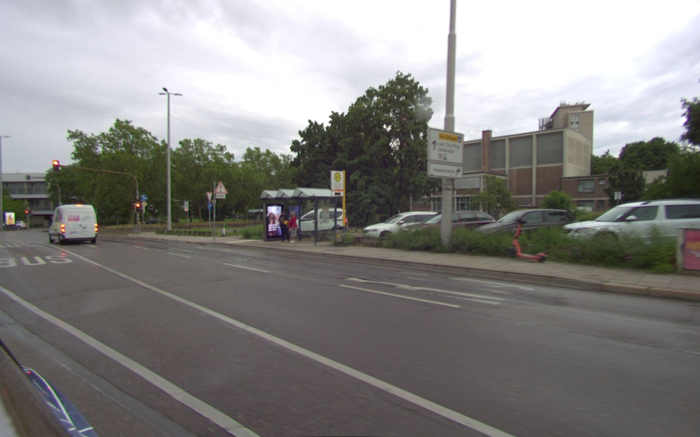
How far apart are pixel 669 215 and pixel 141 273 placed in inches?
620

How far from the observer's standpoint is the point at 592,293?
24.5ft

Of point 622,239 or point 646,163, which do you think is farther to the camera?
point 646,163

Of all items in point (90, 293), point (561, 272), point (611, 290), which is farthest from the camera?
point (561, 272)

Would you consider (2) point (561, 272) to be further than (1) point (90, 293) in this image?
Yes

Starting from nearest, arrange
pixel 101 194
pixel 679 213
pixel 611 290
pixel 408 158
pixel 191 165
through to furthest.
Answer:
pixel 611 290
pixel 679 213
pixel 408 158
pixel 101 194
pixel 191 165

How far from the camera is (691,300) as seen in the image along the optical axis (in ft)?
21.3

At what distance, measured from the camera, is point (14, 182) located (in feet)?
257

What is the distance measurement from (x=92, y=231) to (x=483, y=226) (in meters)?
24.8

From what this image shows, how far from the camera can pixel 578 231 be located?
1071 centimetres

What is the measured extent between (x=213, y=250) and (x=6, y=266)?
8273 millimetres

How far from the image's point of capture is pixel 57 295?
302 inches

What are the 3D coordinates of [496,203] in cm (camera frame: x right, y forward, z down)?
(1507, 3614, -131)

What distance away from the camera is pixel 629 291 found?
23.4 feet

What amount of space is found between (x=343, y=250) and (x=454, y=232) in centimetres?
457

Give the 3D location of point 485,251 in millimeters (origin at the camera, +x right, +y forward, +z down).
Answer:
(4674, 12107, 1106)

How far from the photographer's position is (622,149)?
75832 mm

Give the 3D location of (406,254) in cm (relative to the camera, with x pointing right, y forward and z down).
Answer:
(227, 1343, 131)

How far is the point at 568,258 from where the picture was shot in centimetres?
1025

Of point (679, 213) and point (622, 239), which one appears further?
point (679, 213)

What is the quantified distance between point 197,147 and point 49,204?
34.9 metres

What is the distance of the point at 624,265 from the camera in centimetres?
922

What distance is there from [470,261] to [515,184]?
66.6 meters
